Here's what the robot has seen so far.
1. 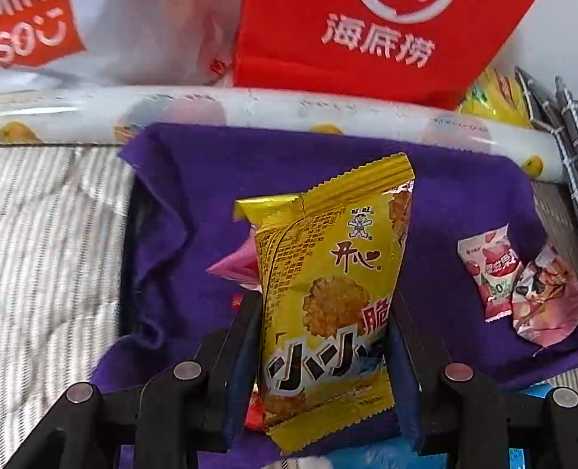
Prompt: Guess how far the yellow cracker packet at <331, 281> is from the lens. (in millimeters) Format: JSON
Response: {"answer_mm": 96}

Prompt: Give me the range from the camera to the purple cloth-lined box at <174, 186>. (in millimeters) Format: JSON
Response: {"answer_mm": 238}

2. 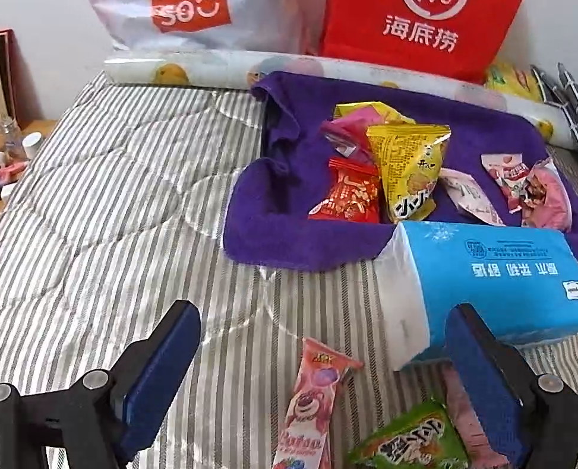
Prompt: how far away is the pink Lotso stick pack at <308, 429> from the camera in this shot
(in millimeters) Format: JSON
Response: {"answer_mm": 165}

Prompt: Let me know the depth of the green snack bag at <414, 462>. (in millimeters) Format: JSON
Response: {"answer_mm": 149}

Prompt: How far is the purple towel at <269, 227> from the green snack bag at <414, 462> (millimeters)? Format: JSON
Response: {"answer_mm": 169}

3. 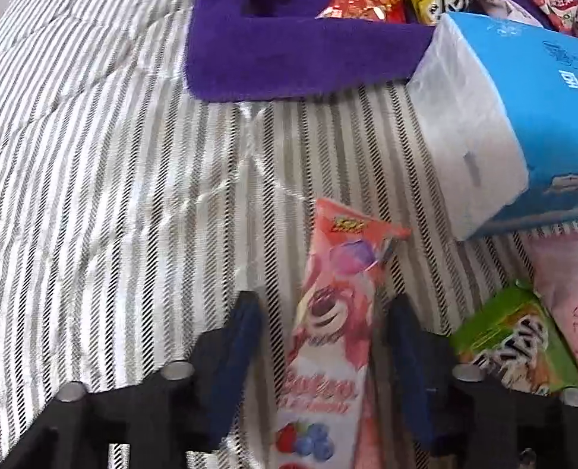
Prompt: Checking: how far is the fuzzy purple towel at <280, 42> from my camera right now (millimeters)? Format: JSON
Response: {"answer_mm": 141}

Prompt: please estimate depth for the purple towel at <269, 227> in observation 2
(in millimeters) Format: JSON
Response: {"answer_mm": 243}

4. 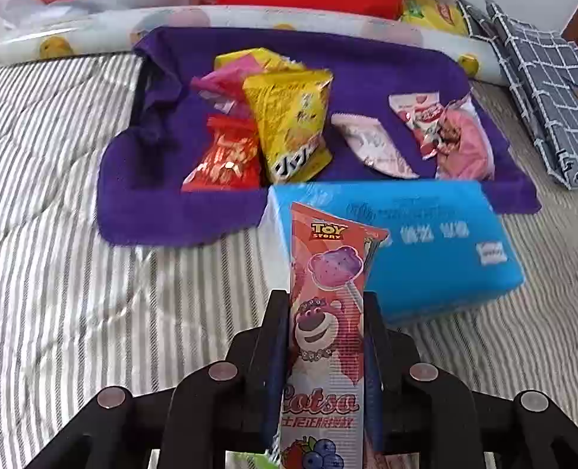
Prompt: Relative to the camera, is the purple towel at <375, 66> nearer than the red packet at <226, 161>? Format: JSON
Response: {"answer": false}

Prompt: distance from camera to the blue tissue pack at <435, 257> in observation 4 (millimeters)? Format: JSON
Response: {"answer_mm": 196}

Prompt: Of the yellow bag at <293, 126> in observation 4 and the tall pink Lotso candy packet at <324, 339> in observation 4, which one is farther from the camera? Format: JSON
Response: {"answer": "yellow bag"}

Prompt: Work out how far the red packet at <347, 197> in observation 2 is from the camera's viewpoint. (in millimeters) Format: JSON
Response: {"answer_mm": 275}

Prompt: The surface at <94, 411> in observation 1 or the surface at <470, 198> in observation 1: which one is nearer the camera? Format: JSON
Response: {"answer": "surface at <94, 411> in observation 1"}

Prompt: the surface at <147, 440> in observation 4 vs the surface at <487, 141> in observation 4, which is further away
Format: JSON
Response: {"answer": "surface at <487, 141> in observation 4"}

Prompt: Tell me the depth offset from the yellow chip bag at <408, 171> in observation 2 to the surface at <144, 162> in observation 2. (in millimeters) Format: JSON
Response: {"answer_mm": 59}

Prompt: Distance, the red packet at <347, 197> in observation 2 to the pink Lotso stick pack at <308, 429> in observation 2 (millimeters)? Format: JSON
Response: {"answer_mm": 171}

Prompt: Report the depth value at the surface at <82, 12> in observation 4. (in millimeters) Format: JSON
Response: {"answer_mm": 288}

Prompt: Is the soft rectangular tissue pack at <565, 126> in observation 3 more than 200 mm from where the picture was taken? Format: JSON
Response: {"answer": false}

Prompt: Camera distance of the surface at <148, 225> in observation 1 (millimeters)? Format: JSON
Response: {"answer_mm": 213}

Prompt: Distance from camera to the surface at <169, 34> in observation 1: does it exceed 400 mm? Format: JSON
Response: {"answer": false}

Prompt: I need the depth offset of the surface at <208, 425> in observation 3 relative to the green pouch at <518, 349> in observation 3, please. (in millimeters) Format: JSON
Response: {"answer_mm": -24}

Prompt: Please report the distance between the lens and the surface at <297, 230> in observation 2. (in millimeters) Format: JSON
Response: {"answer_mm": 241}

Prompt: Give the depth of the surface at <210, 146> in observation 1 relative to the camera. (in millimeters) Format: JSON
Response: {"answer_mm": 250}

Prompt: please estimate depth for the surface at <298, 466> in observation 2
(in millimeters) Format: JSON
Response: {"answer_mm": 148}

